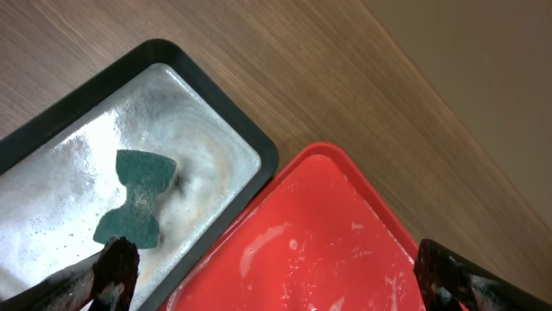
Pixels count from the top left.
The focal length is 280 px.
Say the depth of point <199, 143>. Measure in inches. Roughly 12.5 in.
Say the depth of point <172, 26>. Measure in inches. Roughly 13.2 in.
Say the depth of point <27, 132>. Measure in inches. Roughly 9.8 in.
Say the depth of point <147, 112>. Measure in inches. Roughly 11.9 in.
